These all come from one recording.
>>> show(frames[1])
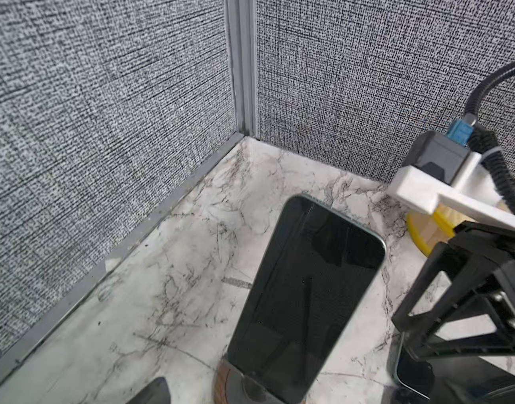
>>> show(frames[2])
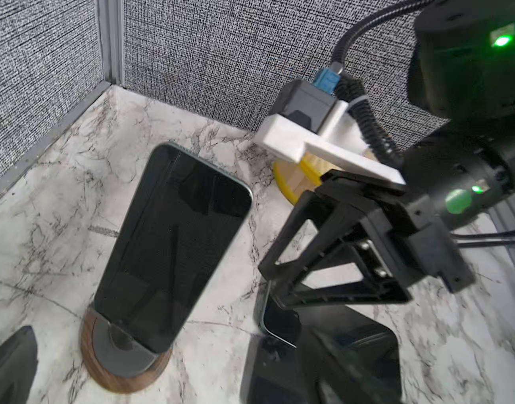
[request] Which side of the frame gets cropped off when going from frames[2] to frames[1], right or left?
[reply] right
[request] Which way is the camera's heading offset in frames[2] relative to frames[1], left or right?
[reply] right
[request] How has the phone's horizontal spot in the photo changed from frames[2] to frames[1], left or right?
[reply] right
